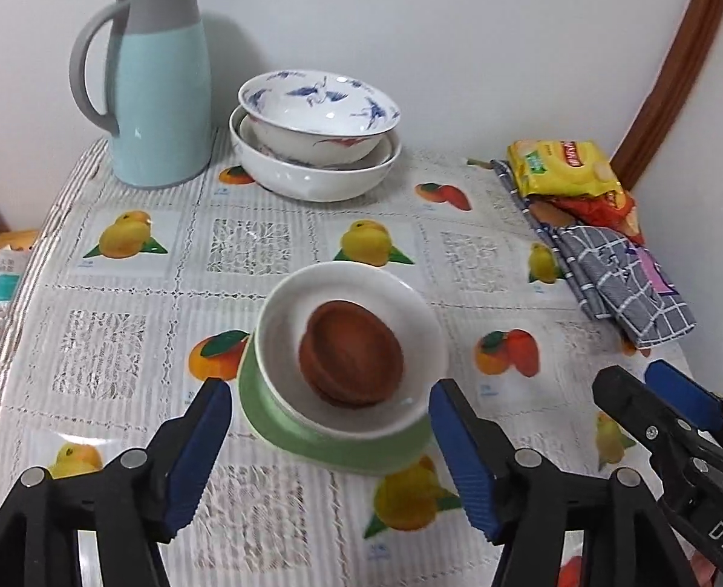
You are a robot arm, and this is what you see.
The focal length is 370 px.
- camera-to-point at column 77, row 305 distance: 251 mm
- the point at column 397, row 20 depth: 391 mm
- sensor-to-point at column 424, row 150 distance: 547 mm
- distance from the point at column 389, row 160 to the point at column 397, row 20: 221 mm
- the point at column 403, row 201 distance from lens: 441 mm
